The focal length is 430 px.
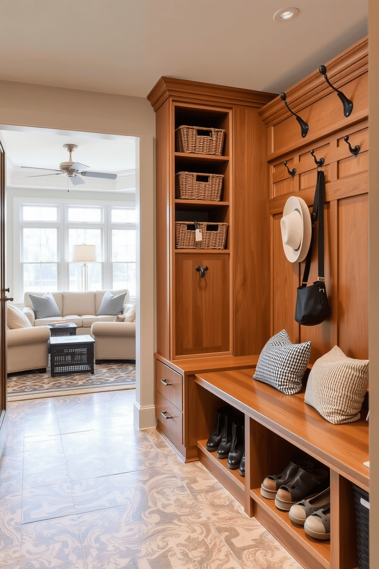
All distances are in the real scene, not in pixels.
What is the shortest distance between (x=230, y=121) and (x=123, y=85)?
2.60 feet

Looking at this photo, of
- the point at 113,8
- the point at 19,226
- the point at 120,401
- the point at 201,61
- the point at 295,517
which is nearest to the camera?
the point at 295,517

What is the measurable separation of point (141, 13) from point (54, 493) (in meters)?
2.57

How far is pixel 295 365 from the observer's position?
2355mm

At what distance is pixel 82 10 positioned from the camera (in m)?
2.12

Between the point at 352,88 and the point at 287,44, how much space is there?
0.49m

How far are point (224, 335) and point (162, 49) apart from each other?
189 cm

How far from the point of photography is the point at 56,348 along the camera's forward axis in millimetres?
5234

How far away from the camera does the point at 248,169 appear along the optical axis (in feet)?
10.3

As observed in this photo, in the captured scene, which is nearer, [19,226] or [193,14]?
[193,14]

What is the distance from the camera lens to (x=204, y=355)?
3.08 meters

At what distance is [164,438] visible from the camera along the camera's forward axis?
3143 millimetres

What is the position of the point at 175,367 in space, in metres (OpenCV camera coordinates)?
(-0.09, 0.55, 2.83)

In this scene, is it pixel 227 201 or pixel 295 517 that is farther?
pixel 227 201

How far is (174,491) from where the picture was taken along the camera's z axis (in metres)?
2.38

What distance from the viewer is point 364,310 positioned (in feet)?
7.28

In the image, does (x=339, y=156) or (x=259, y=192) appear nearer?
(x=339, y=156)

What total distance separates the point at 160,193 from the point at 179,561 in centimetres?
232

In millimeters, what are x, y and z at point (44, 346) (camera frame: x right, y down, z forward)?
(-1782, 756, 5293)

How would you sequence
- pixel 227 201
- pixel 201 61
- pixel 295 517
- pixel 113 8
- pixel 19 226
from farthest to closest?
pixel 19 226
pixel 227 201
pixel 201 61
pixel 113 8
pixel 295 517

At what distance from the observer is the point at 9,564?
1.80 metres

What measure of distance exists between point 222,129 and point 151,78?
62cm

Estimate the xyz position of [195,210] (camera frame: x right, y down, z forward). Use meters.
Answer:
(0.04, -0.58, 3.37)
